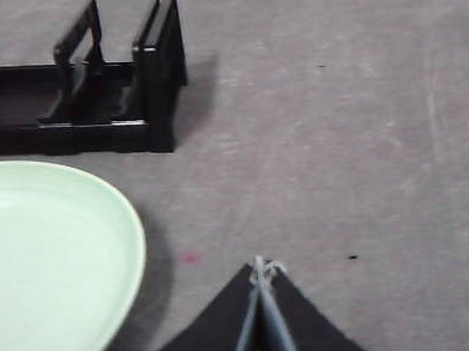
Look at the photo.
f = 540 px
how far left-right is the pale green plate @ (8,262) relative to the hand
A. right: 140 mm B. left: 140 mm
B
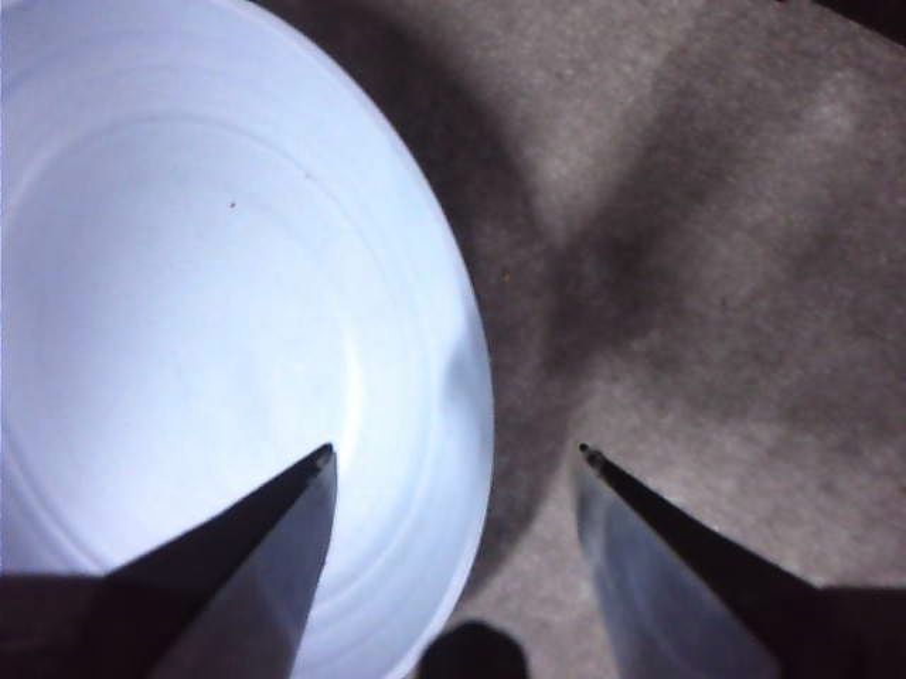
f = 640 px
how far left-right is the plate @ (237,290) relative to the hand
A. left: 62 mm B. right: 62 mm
A
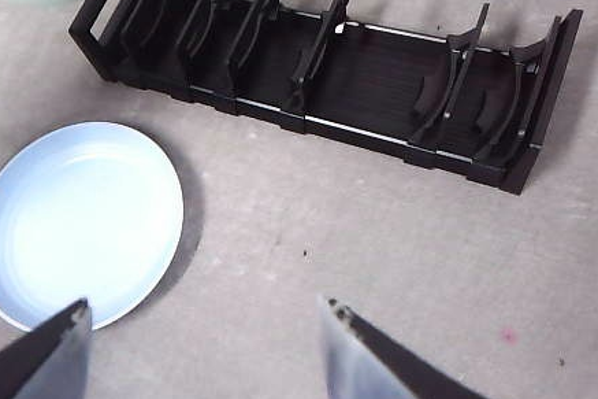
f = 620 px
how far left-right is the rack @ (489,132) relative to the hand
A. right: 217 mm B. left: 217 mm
A
